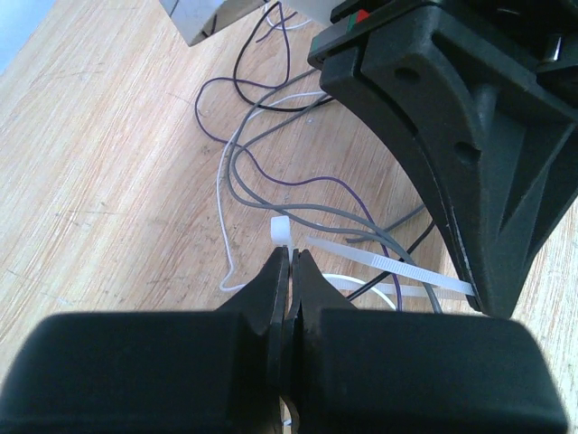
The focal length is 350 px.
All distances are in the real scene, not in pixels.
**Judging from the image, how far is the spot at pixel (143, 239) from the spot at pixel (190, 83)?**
A straight line from the spot at pixel (143, 239) to the spot at pixel (190, 83) would be 15.9 centimetres long.

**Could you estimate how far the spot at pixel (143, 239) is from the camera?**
The camera sees the spot at pixel (143, 239) at a depth of 27.9 centimetres.

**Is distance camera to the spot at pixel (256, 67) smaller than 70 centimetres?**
yes

